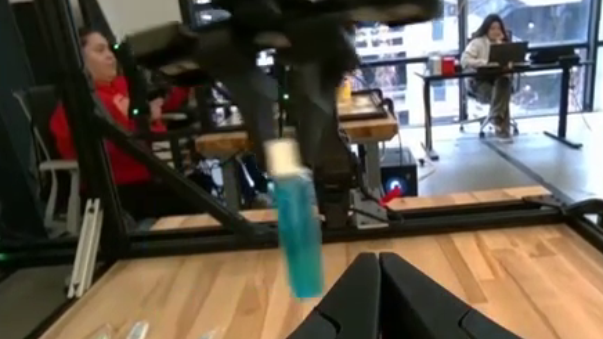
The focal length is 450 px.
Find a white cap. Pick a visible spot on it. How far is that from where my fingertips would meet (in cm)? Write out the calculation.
Where the fingertips would meet: pixel (385, 276), depth: about 10.9 cm
White cap: pixel (281, 148), depth: about 25.2 cm
Ahead = object depth - fingertip depth = 25.2 - 10.9 = 14.3 cm
Right of the fingertips: about -4.4 cm
Down from the fingertips: about -4.6 cm
Straight-line distance = sqrt(ahead^2 + right^2 + down^2) = sqrt(14.3^2 + (-4.4)^2 + (-4.6)^2) = 15.7 cm
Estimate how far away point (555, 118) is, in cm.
424.8
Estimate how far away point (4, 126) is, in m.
2.765
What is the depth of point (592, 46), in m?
4.241
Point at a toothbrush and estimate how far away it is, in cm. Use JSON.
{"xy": [137, 335], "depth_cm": 51.6}
